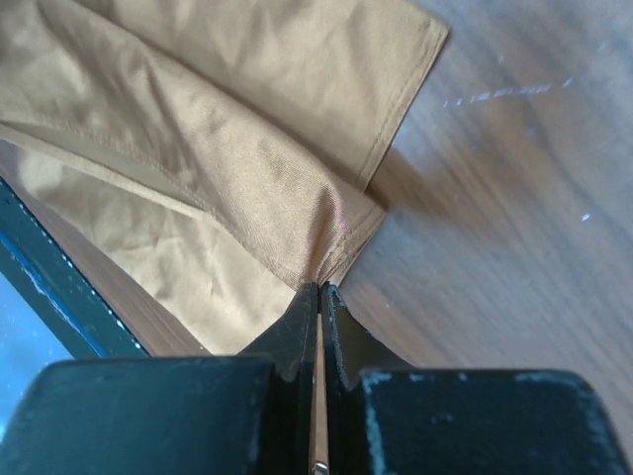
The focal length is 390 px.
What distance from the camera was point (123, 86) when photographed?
22.1 cm

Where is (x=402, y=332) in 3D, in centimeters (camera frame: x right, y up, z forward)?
(4.3, -4.9, 21.5)

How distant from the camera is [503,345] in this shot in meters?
0.192

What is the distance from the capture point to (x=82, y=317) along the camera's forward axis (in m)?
0.363

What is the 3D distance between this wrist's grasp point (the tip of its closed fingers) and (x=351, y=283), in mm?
68

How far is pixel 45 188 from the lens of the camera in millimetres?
285

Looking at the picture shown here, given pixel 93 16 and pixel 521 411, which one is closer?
pixel 521 411

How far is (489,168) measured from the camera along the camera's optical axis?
0.161m

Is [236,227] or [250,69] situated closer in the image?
[250,69]

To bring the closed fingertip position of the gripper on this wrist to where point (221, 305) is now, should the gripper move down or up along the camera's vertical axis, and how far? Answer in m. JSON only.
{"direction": "down", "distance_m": 0.024}

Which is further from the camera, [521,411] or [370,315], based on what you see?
[370,315]

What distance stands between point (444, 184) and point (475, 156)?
0.057 ft

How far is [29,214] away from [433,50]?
352 mm

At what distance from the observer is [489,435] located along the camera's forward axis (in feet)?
0.098

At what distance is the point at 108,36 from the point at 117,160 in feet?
0.234

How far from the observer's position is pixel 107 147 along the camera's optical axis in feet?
0.798

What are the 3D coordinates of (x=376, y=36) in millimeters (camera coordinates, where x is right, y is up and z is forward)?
(21, 85, 158)

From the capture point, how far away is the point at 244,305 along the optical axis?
0.259 m

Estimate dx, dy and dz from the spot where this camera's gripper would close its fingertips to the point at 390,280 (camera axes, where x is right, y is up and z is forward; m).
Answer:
(0.036, -0.001, 0.055)

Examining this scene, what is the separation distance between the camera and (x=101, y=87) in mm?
228

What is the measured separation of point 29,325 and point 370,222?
428 millimetres

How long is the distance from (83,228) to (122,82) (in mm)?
120

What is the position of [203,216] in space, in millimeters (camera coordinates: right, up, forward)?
(-74, 17, 239)

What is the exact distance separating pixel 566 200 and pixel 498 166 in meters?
0.029

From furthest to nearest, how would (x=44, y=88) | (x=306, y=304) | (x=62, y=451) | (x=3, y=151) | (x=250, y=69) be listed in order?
(x=3, y=151), (x=44, y=88), (x=250, y=69), (x=306, y=304), (x=62, y=451)

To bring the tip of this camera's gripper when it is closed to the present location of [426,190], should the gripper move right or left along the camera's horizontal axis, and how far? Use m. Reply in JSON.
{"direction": "right", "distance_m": 0.048}

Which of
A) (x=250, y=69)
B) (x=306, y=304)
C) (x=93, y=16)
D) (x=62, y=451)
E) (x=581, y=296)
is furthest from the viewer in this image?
(x=93, y=16)
